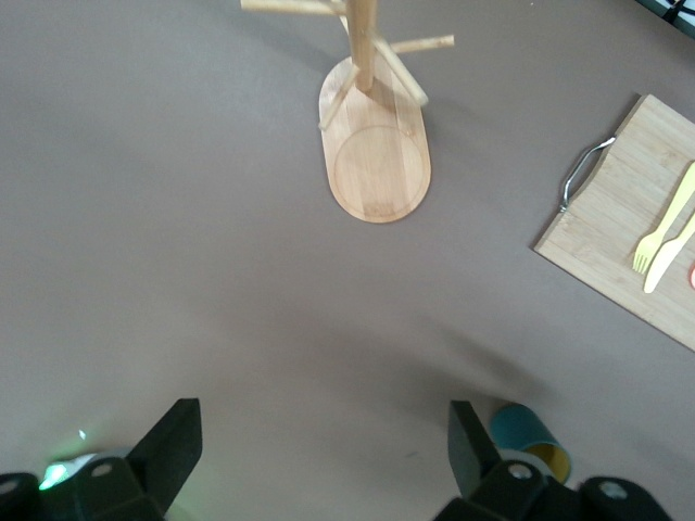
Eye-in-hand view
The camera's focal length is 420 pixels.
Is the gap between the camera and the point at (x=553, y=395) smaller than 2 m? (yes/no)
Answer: Yes.
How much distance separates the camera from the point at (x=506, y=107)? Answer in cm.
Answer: ~55 cm.
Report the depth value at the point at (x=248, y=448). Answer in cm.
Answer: ~66 cm.
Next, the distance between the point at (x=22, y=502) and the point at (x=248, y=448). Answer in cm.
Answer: ~61 cm.
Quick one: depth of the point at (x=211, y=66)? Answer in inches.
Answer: ~22 in.
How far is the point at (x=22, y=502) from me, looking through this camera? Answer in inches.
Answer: ~4 in.
